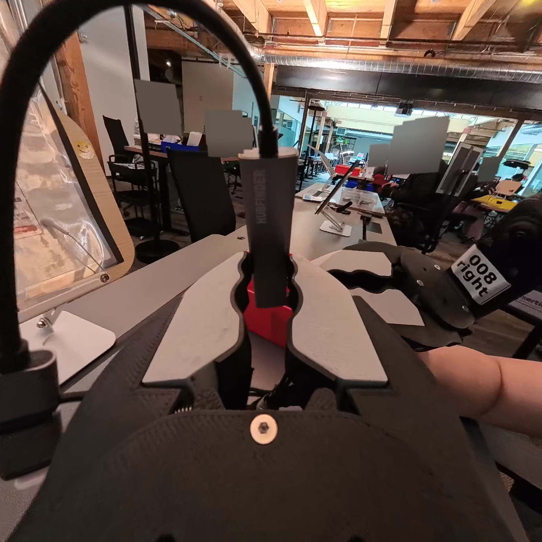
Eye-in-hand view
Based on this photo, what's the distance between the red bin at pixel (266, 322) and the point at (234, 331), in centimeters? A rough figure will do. About 35 cm
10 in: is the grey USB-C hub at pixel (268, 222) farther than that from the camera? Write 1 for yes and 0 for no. 0
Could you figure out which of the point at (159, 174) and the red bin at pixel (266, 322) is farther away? The point at (159, 174)
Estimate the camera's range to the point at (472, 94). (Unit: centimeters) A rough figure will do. About 444 cm
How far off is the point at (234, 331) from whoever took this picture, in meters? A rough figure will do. About 0.08 m
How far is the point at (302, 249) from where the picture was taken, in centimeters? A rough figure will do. About 97 cm
